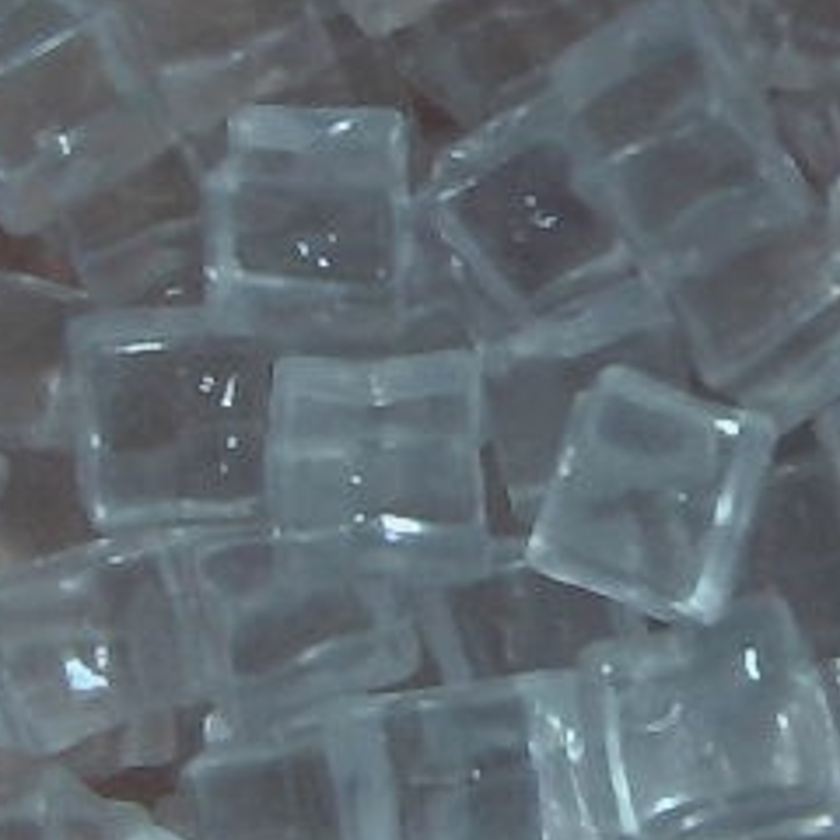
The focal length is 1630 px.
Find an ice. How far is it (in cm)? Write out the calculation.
Position in the image: (659, 470)
Edge pixels: (619, 601), (688, 392)
Size in pixels = sqrt((688 - 619)**2 + (601 - 392)**2) = 220 px
Real size ~ 2.4 cm
Distance from the camera = focal length * real size / size in pixels = 1630 * 2.4 / 220 = 17.8 cm
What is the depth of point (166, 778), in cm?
18.8
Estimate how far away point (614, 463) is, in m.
0.181
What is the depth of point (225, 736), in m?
0.185
